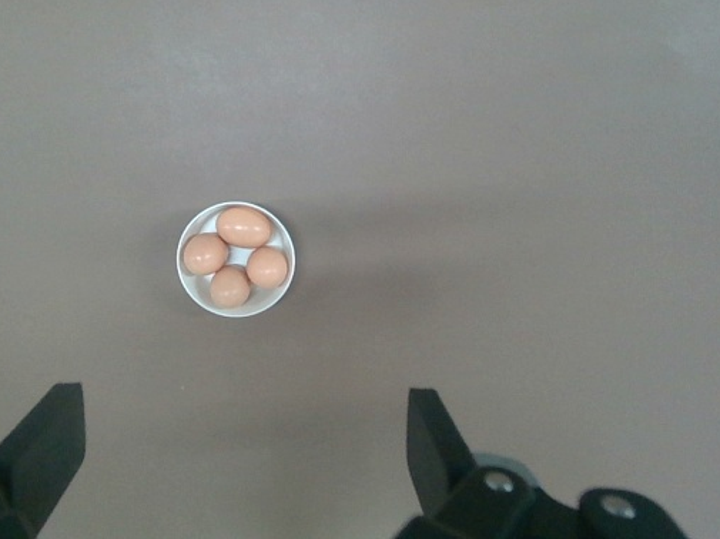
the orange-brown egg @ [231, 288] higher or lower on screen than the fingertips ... higher
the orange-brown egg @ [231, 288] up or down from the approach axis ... down
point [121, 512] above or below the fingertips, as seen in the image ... below
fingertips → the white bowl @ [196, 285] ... 41.3cm
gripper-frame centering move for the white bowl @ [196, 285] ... 7.9cm to the left, then 7.6cm down
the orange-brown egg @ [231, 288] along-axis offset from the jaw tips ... 38.1cm
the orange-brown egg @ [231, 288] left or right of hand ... left
